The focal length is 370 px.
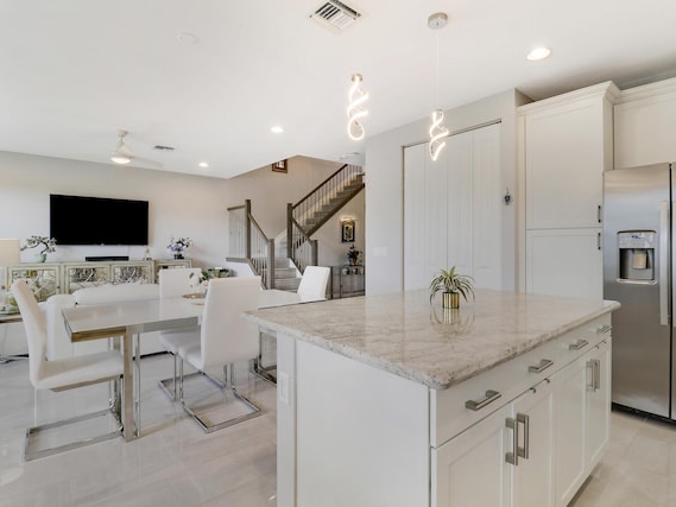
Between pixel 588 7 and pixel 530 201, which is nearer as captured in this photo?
pixel 588 7

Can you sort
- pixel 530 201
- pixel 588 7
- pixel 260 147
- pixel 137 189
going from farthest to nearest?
1. pixel 137 189
2. pixel 260 147
3. pixel 530 201
4. pixel 588 7

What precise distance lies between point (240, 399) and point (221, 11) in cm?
274

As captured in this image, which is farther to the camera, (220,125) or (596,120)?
(220,125)

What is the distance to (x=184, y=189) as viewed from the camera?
716 centimetres

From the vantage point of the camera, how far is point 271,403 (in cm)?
294

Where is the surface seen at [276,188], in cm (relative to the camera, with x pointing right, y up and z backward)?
(-147, 155, -862)

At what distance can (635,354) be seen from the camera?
2.70 metres

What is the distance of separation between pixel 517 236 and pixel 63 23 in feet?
12.1

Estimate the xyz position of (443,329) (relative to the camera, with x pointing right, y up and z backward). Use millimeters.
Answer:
(396, -285, -1375)

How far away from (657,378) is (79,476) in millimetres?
3733

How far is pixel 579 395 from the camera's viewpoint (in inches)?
65.4

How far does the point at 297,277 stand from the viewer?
712cm

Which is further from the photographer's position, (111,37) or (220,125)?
(220,125)

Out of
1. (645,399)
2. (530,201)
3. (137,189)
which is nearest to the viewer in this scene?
(645,399)

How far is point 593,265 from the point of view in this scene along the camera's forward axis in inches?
115

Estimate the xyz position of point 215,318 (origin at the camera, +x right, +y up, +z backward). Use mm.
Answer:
(-844, -450, -2508)

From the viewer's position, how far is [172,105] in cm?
351

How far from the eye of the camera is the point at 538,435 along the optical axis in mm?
1367

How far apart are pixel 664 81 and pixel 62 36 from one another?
427 cm

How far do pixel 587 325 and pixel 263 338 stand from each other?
145 inches

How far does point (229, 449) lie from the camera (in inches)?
89.0

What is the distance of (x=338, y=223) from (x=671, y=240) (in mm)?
6575
